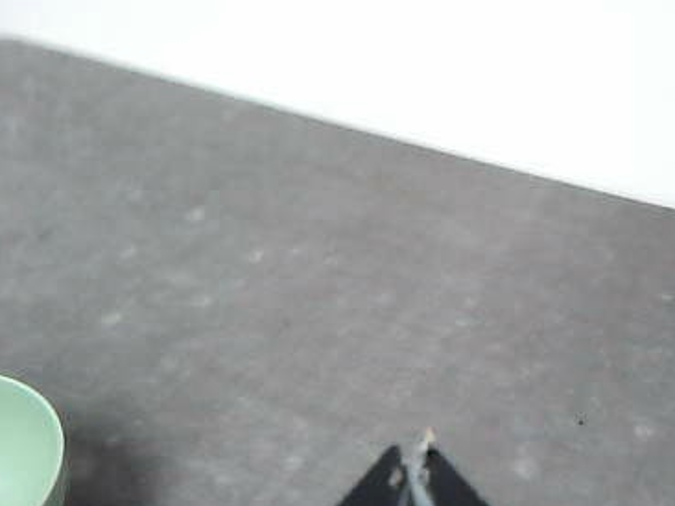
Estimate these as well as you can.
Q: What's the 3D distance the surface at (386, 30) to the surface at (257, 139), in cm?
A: 16.5 cm
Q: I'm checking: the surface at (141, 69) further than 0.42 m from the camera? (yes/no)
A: Yes
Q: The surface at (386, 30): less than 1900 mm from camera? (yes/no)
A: Yes
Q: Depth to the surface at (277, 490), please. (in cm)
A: 50.2 cm
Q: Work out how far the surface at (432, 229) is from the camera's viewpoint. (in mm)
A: 717 mm
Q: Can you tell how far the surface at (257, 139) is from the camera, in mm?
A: 841 mm
